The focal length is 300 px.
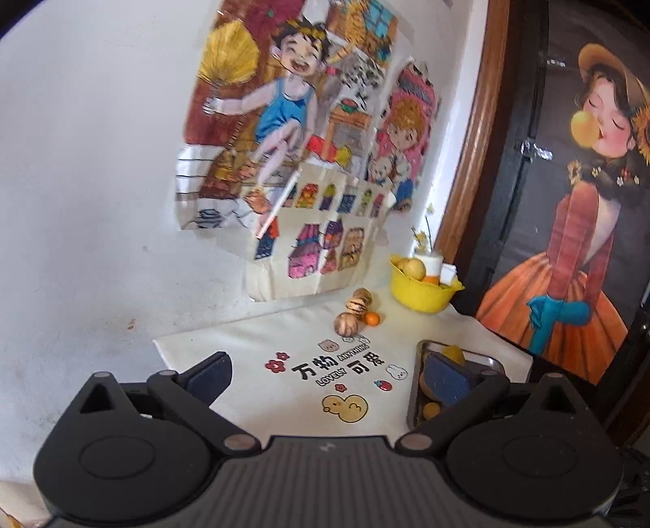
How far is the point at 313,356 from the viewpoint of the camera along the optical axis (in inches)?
19.83

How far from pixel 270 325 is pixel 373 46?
1.938 feet

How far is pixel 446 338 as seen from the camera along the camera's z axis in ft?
2.22

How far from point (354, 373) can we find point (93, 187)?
476mm

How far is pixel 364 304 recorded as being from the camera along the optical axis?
2.133 ft

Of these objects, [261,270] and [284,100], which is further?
[261,270]

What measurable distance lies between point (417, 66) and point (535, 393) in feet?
2.50

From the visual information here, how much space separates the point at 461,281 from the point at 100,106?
112.2 centimetres

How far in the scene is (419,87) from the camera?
24.12 inches

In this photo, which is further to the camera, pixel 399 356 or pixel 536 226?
pixel 536 226

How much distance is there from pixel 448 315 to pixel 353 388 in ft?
1.52

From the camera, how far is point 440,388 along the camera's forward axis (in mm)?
115

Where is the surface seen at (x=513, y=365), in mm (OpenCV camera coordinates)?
(456, 206, 618)

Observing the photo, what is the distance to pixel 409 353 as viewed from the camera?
0.58 metres

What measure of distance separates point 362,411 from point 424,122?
0.70m

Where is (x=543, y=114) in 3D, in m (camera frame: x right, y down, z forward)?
(0.752, -0.580, 0.724)

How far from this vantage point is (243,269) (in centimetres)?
50.3

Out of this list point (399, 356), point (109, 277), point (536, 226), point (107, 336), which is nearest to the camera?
point (109, 277)

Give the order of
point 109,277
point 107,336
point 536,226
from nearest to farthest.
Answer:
point 109,277, point 107,336, point 536,226

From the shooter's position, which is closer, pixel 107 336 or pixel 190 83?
pixel 190 83

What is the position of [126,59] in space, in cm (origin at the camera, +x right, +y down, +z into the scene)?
(-23.7, -26.1, 22.0)

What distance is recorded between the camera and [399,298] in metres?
0.78

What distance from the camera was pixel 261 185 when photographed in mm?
455
